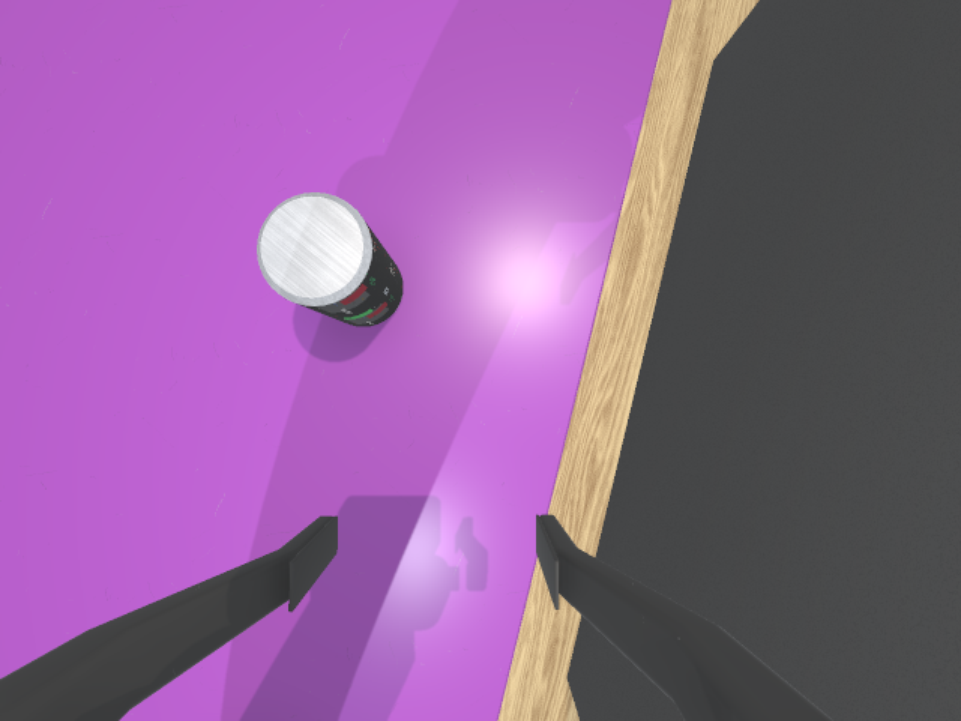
claw tip to the can at 329,260 distance - 16.6 centimetres
claw tip to the surface at 421,446 distance - 21.6 centimetres
claw tip to the surface at 66,478 distance - 38.7 centimetres
claw tip to the surface at 431,335 distance - 23.2 centimetres
